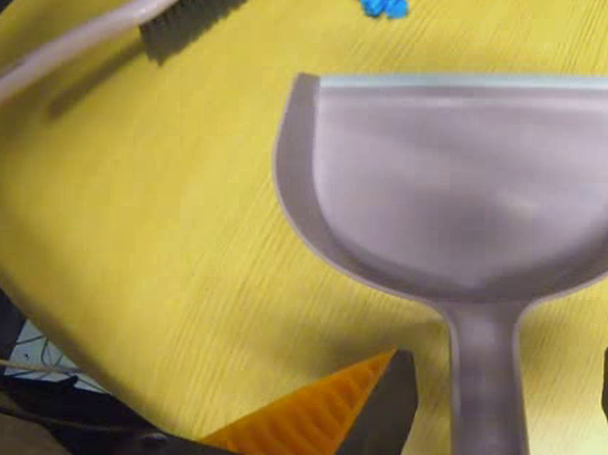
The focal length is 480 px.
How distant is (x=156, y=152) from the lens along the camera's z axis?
0.968ft

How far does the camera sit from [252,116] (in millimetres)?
280

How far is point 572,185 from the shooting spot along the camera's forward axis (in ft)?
0.632

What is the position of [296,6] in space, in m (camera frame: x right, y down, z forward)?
(-0.018, -0.177, 0.312)

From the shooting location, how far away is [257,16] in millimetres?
320

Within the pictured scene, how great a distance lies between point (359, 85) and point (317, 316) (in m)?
0.138

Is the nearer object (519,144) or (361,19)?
(519,144)

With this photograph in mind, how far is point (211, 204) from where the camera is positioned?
26.6cm

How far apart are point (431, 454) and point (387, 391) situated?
3.32 inches

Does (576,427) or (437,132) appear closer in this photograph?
(576,427)

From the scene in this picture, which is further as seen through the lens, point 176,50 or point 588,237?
point 176,50

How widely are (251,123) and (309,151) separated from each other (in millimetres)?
57

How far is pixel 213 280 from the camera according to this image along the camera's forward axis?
9.79 inches

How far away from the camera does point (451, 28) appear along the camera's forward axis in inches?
10.34

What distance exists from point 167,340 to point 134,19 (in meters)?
0.225

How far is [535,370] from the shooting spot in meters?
0.178

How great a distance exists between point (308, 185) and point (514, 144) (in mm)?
106

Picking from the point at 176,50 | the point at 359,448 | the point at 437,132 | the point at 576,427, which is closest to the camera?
the point at 359,448

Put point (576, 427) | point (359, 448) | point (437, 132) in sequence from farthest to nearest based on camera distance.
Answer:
point (437, 132), point (576, 427), point (359, 448)

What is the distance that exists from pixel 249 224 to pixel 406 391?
13.7 cm

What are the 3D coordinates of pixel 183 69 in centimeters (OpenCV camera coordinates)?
(-9.6, -12.0, 31.9)

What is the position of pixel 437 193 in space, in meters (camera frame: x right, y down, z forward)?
(0.063, -0.018, 0.216)

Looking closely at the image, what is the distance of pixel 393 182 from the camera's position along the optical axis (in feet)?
0.744
